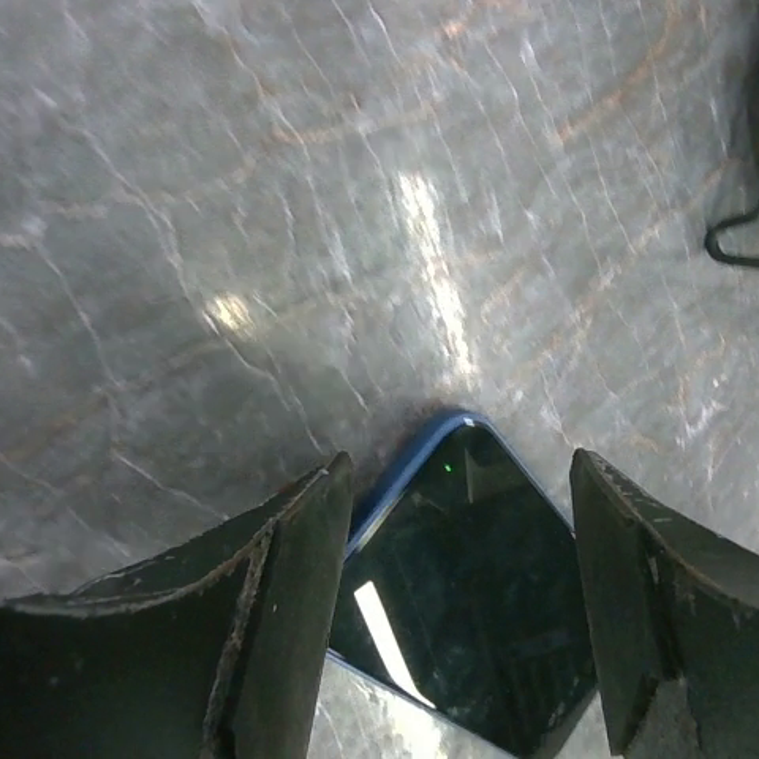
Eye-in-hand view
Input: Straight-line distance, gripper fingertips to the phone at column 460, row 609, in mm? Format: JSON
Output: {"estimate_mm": 55}
